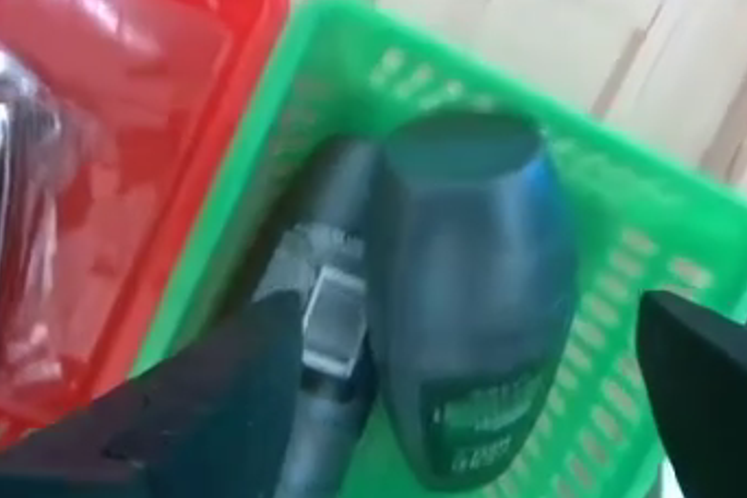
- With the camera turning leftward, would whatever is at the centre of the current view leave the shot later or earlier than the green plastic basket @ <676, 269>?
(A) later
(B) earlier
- (A) later
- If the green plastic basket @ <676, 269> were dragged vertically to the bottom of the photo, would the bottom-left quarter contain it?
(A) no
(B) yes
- (A) no
